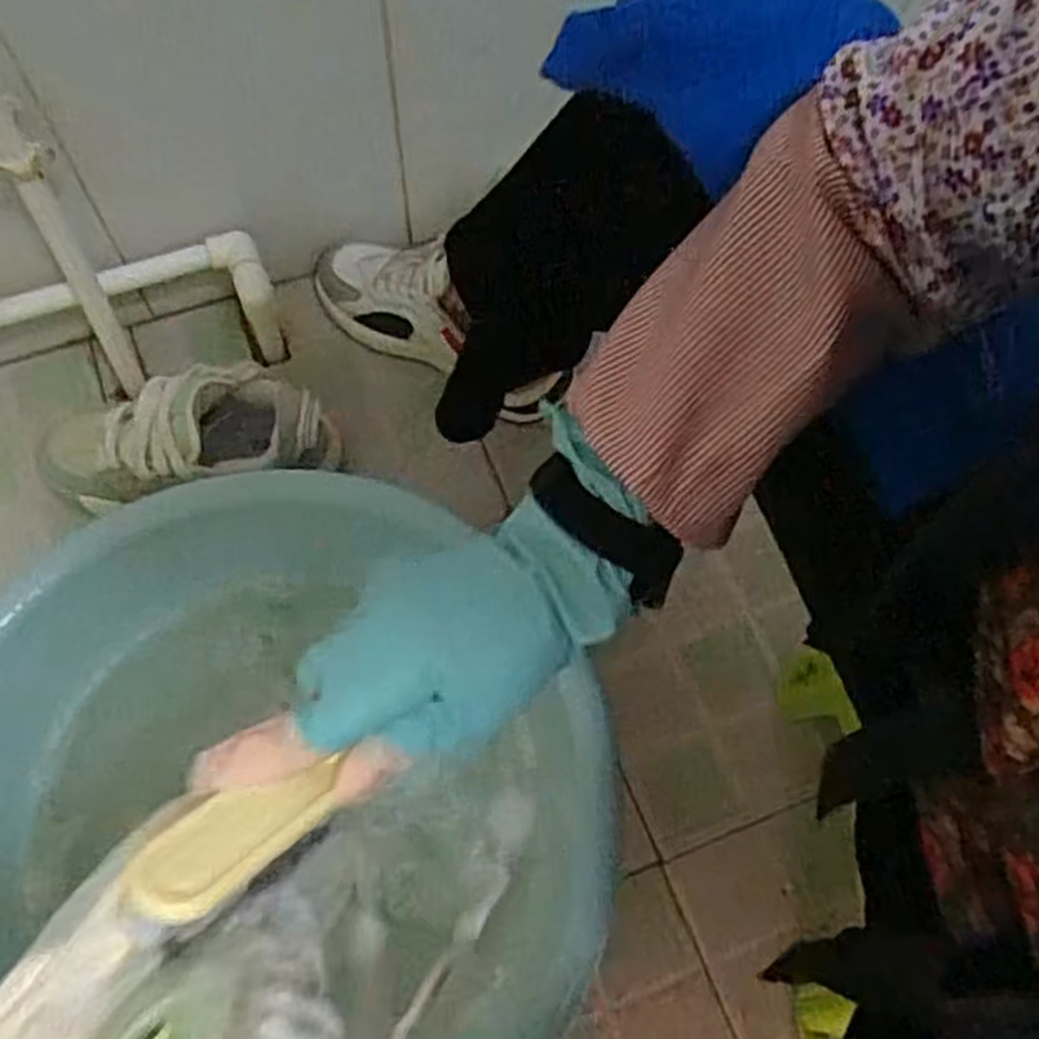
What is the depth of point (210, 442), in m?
0.711
